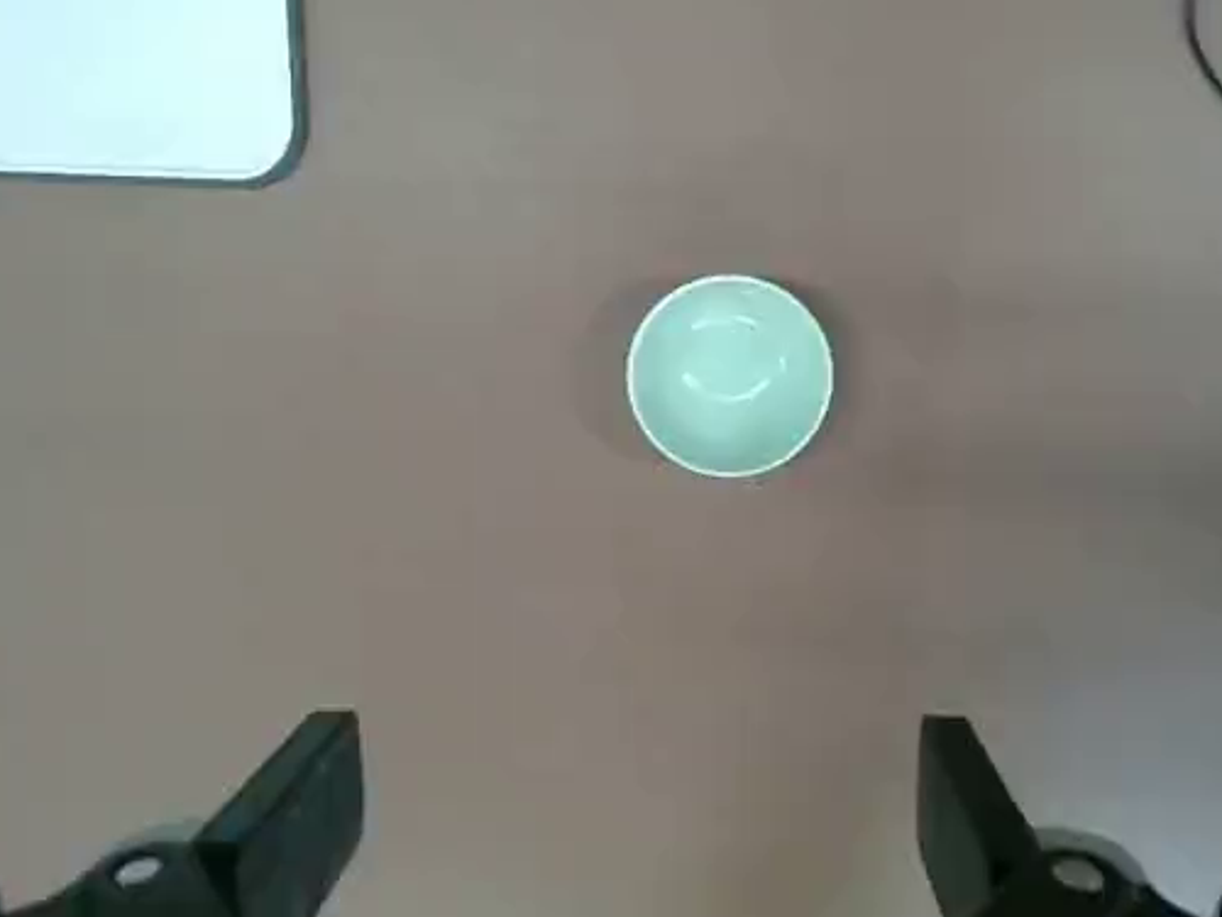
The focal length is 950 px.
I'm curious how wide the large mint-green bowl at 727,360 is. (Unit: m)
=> 0.123
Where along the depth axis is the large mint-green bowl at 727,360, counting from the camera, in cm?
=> 58.9
